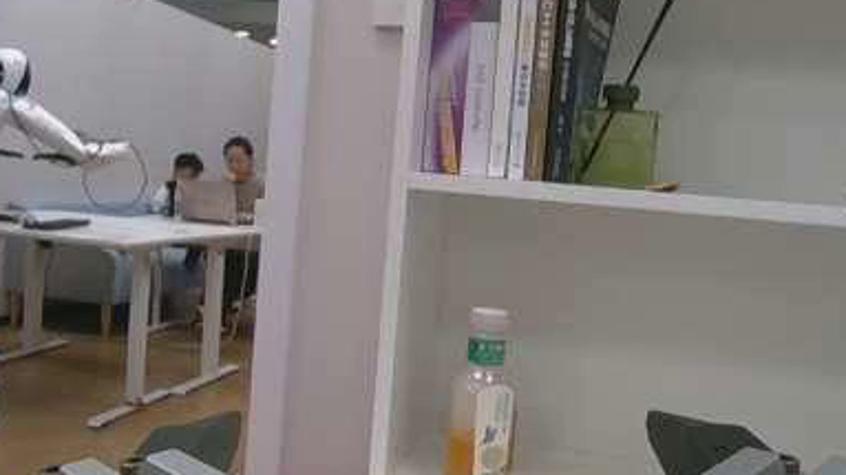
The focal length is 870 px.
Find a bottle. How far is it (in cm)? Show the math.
Pixel: (482, 403)
Opposite edges: (454, 401), (513, 407)
Apparent size = √((513 − 454)² + (407 − 401)²) = 59 px
Physical size ≈ 6.3 cm
Depth = focal length × physical size / apparent size = 870 × 6.3 / 59 = 92.9 cm
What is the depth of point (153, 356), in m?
4.496
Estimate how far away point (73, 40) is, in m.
5.047
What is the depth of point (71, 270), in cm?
479.8
